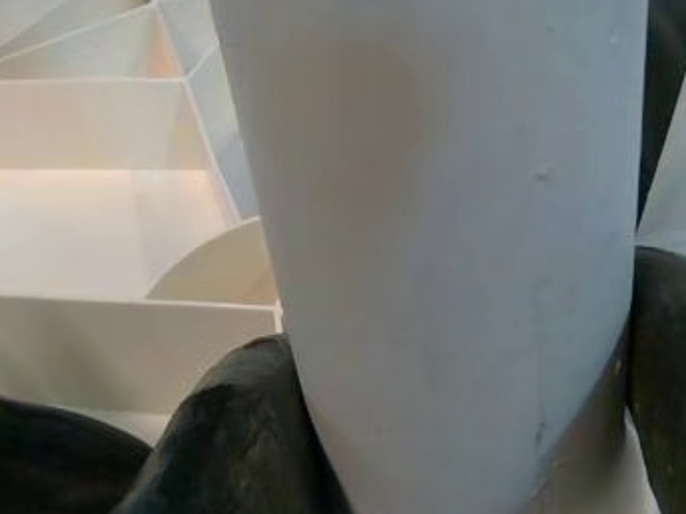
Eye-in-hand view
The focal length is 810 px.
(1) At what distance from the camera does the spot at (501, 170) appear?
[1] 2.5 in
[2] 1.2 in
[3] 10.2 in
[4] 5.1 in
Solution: 1
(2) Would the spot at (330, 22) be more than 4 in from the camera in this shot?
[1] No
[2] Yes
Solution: 1
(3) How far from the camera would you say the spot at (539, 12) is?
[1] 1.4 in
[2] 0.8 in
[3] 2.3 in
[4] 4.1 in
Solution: 3
